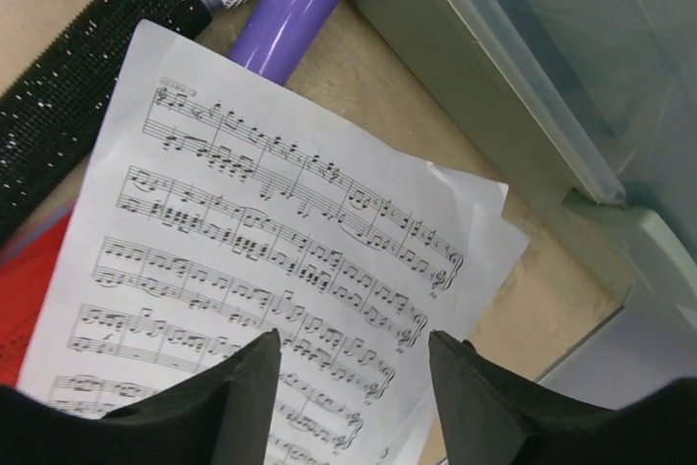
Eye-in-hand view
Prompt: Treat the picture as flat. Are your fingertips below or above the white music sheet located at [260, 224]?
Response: below

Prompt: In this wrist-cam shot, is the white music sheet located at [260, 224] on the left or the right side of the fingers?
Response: left

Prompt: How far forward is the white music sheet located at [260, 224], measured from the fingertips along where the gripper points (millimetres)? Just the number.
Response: 89

